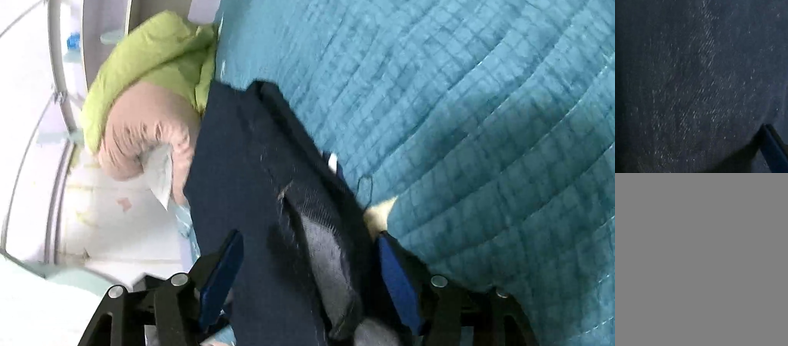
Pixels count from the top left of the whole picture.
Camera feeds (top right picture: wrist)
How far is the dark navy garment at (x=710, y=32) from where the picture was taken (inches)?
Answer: 4.1 inches
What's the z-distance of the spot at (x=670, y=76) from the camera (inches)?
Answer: 3.8 inches
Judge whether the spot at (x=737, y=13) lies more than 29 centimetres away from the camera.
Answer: No
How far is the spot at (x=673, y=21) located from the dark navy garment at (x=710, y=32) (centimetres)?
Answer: 2.2 centimetres
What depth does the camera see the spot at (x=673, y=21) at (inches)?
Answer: 3.7 inches
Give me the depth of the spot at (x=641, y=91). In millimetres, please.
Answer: 91 millimetres
